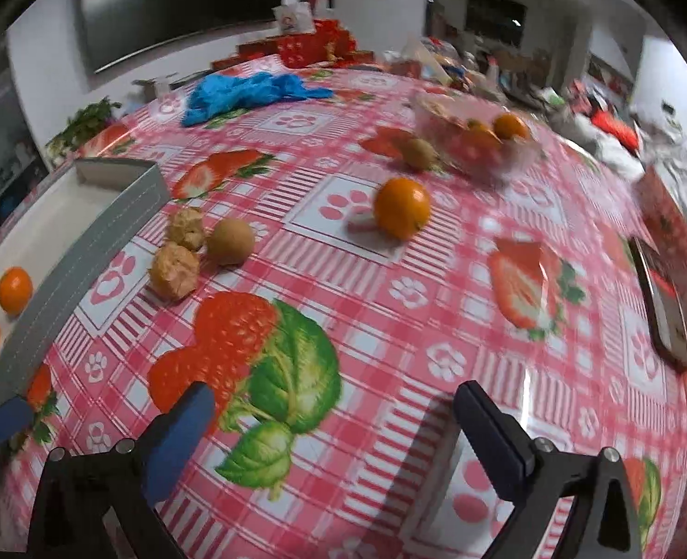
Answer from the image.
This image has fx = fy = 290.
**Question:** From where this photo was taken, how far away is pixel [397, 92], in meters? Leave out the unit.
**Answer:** 0.379

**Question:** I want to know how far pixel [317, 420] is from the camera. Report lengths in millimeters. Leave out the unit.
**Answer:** 102

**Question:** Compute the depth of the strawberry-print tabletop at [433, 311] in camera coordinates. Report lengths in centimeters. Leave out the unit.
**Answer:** 13.5

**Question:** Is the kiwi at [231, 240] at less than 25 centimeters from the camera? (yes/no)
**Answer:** Yes.

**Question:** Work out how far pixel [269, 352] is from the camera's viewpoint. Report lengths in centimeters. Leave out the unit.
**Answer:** 12.0

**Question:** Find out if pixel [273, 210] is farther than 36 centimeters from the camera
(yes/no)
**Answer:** No.

